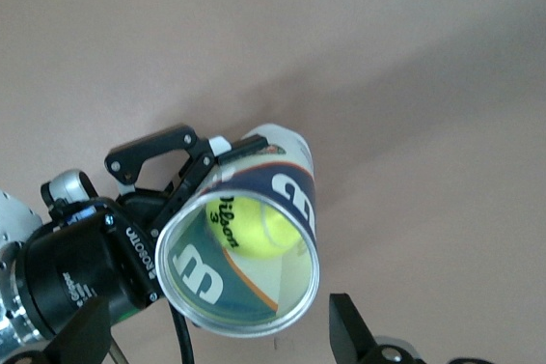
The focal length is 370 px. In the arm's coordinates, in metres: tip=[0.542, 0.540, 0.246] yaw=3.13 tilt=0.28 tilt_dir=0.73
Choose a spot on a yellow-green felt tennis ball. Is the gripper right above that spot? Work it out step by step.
Yellow-green felt tennis ball: at (257, 226)
Going straight down, the gripper lands at: (249, 229)
Gap right in the picture ≈ 0.005 m
Gap up in the picture ≈ 0.002 m
Picture right, in the arm's axes = (cos(yaw), sin(yaw)) = (cos(3.13), sin(3.13)) = (-1.000, 0.012)
Picture up, in the arm's axes = (-sin(yaw), cos(yaw)) = (-0.012, -1.000)
Move = gap right * picture right + gap up * picture up = 0.005 * (-1.000, 0.012) + 0.002 * (-0.012, -1.000) = (-0.005, -0.002) m
New position = tip + move = (0.542, 0.540) + (-0.005, -0.002) = (0.537, 0.538) m
Distance to move = sqrt((-0.005)^2 + (-0.002)^2) = 0.005 m
Lined up (within 0.02 m)? 0.005 < 0.02, so yes
